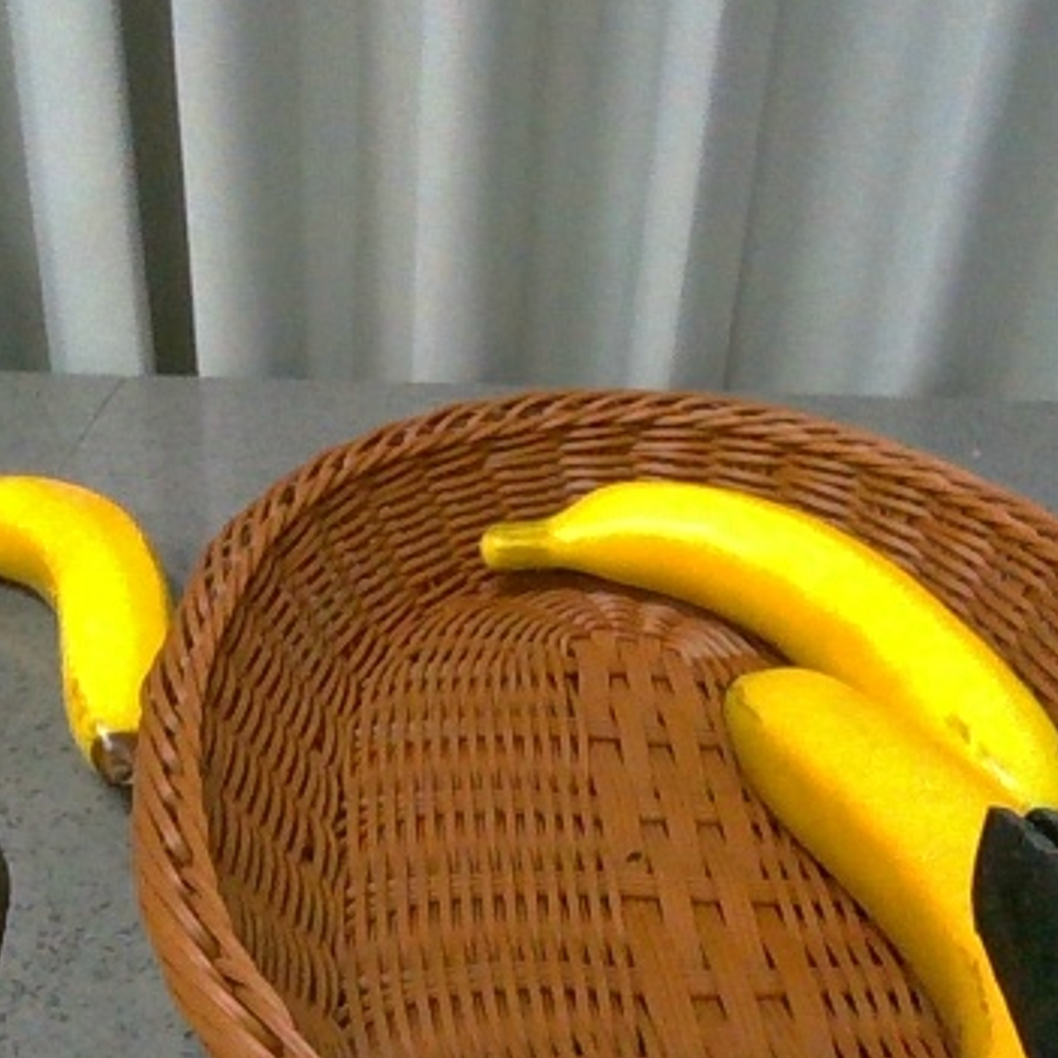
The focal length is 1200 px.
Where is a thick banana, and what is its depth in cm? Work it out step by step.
Pixel: (761, 562)
Edge pixels: (570, 506), (1047, 714)
Span in pixels = sqrt((1047 - 570)**2 + (714 - 506)**2) = 520 px
Actual span ~ 15.8 cm
Depth = focal length * actual span / span in pixels = 1200 * 15.8 / 520 = 36.5 cm
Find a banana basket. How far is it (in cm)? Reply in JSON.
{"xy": [559, 1020], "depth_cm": 26.5}
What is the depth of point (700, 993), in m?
0.272
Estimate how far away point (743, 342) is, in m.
0.651
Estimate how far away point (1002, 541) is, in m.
0.356
